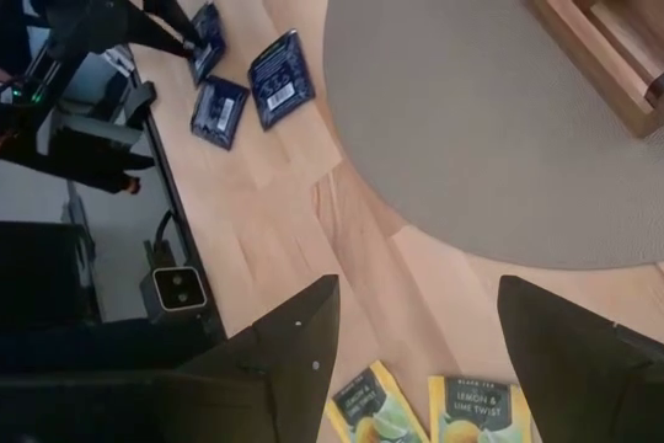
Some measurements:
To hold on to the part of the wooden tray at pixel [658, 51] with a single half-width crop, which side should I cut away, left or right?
left

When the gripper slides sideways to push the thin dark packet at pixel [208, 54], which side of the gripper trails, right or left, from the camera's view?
right

